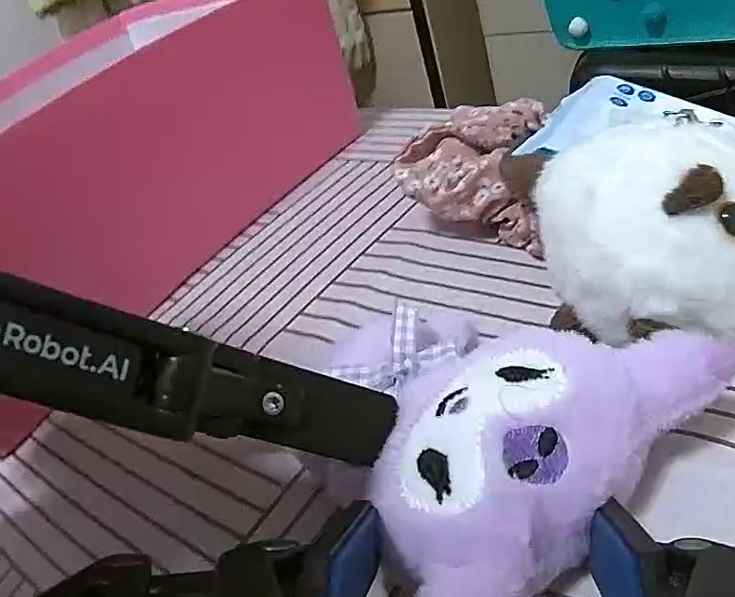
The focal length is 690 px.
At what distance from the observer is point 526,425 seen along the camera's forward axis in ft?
0.445

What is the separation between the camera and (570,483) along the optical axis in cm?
13.2

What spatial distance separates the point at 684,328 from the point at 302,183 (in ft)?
0.854

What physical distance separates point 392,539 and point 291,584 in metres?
0.042

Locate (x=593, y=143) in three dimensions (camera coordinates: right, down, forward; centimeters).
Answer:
(6.9, -4.9, 20.5)

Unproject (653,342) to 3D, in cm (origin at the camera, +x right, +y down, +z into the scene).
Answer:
(6.9, 1.0, 16.0)

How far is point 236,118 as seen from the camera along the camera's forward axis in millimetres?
343

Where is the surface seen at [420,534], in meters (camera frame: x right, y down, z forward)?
(0.010, 0.048, 0.137)

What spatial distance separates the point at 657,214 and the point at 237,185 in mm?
231

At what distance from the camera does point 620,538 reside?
11.0cm

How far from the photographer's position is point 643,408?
141 mm

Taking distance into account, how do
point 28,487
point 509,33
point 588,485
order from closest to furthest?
point 588,485 → point 28,487 → point 509,33

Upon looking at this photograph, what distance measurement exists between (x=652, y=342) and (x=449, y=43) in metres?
1.068

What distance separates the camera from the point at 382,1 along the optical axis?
1.299 m

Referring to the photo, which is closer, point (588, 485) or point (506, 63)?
point (588, 485)

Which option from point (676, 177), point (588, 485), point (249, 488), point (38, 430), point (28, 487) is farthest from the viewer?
point (38, 430)

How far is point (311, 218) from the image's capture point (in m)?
0.350

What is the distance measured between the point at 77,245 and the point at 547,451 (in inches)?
8.77

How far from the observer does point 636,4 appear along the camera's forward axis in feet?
2.586

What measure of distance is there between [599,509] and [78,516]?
17.9 cm

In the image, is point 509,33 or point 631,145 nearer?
point 631,145

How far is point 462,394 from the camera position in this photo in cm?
14.4
